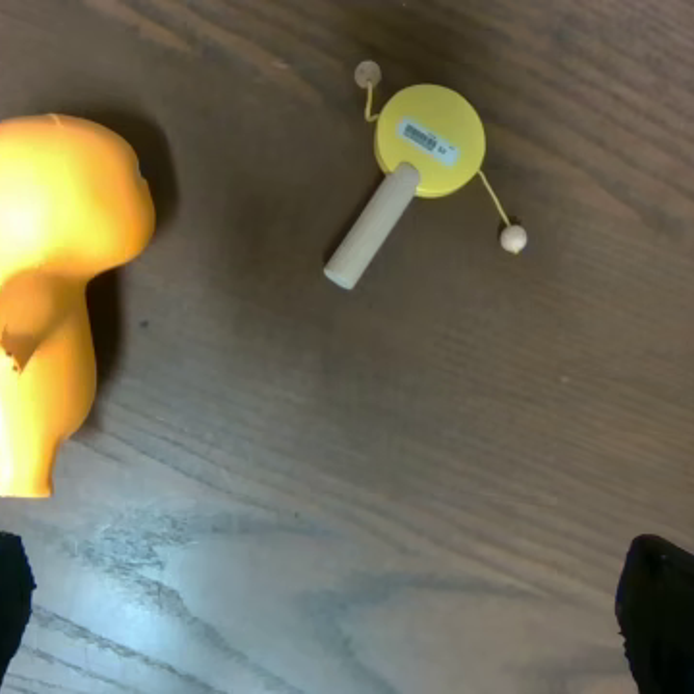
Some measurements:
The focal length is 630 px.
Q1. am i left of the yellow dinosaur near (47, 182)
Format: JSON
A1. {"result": false}

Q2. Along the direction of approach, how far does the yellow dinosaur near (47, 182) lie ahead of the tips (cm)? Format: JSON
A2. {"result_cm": 14.4}

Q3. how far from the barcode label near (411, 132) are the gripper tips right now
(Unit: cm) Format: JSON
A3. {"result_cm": 22.4}

